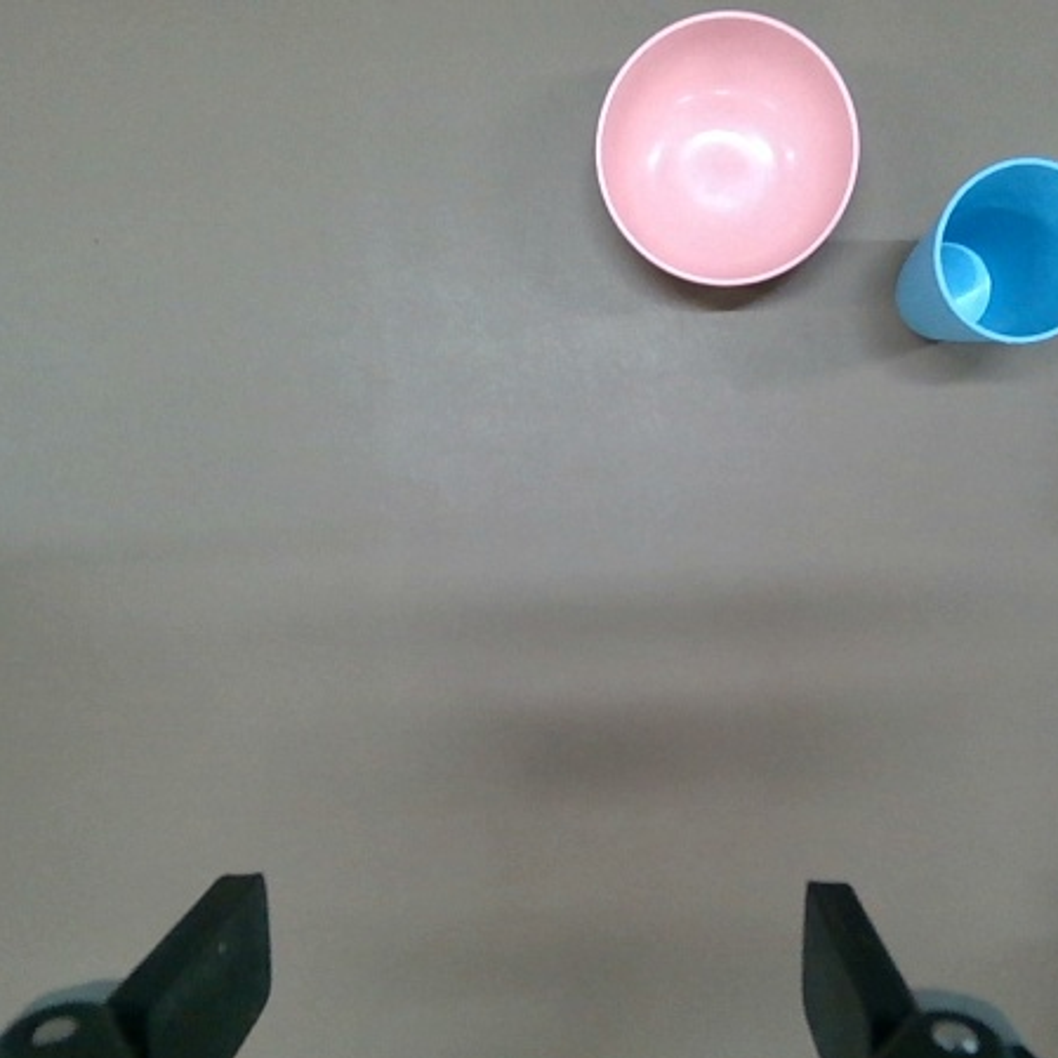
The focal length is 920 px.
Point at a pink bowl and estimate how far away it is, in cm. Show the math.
Position in the image: (726, 123)
Opposite edges: (597, 148), (858, 148)
Size in the image = 858 - 597 = 261 px
Real size ≈ 13.5 cm
Depth = focal length * real size / size in the image = 920 * 13.5 / 261 = 47.6 cm
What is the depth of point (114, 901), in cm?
57.6
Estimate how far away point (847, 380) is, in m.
0.53
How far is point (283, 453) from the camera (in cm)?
54.0
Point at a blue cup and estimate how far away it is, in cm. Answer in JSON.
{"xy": [1009, 269], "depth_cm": 49.8}
